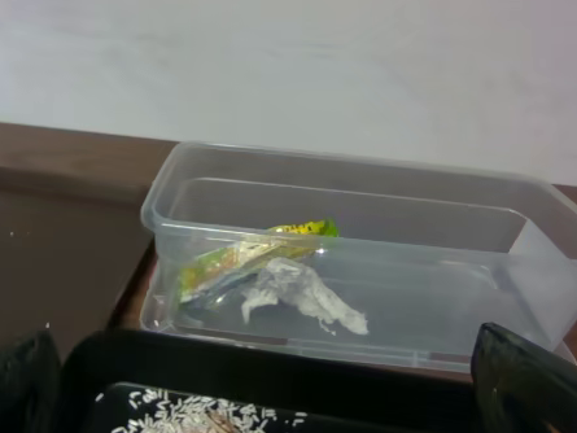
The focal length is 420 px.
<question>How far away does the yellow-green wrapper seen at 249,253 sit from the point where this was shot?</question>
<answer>Somewhere near 0.280 m.</answer>
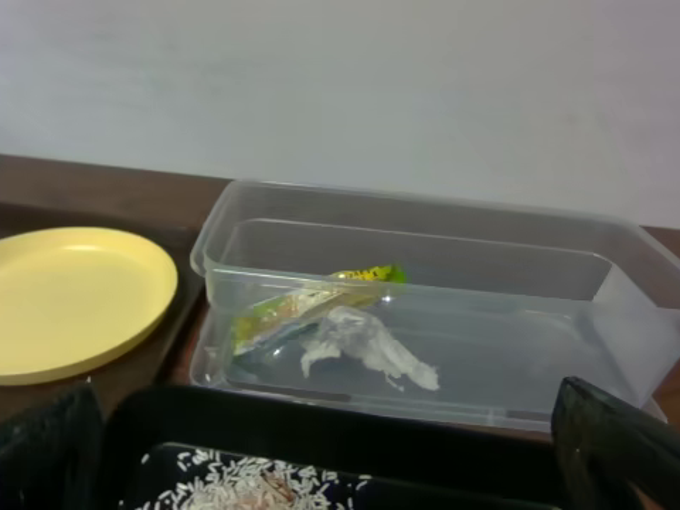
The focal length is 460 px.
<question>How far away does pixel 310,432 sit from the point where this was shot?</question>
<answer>Somewhere near 0.253 m.</answer>
